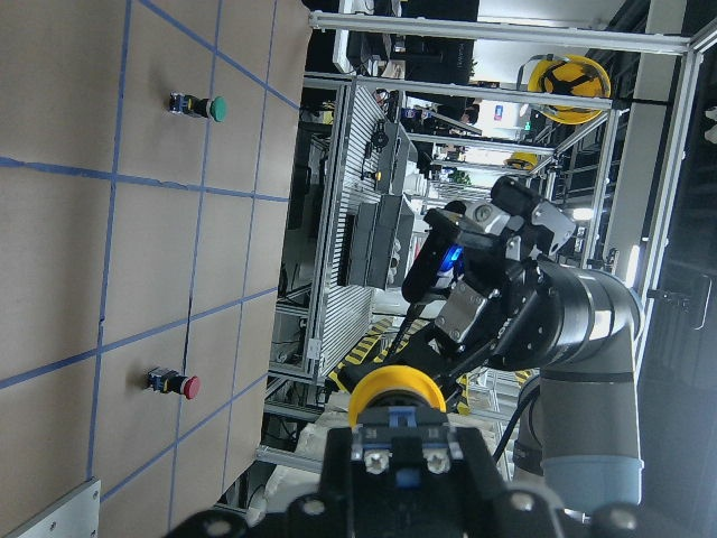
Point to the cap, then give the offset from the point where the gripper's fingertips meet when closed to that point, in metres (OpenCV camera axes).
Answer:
(396, 392), offset (0.000, -0.013, 0.028)

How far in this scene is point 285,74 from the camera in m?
1.21

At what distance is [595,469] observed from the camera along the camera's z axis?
1.284 ft

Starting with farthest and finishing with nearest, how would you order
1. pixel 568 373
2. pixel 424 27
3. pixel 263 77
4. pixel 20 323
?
pixel 424 27
pixel 263 77
pixel 20 323
pixel 568 373

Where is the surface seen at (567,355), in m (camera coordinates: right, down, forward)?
(0.132, 0.056, 0.334)

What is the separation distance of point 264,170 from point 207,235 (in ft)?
0.91

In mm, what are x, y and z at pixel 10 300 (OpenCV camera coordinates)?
(-383, 35, 561)

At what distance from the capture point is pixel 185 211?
0.89m

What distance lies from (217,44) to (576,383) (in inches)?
31.73

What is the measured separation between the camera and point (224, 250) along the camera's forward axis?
1.05 metres

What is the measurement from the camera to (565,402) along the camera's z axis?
0.41 m

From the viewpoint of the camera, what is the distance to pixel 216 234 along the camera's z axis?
1011 mm

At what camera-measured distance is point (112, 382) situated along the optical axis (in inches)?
29.93

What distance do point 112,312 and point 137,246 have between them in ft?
0.34

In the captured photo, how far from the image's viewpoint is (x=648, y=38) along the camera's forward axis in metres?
1.12

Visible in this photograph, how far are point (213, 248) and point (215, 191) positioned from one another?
111 mm

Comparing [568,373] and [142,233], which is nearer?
[568,373]

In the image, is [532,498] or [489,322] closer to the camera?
[532,498]
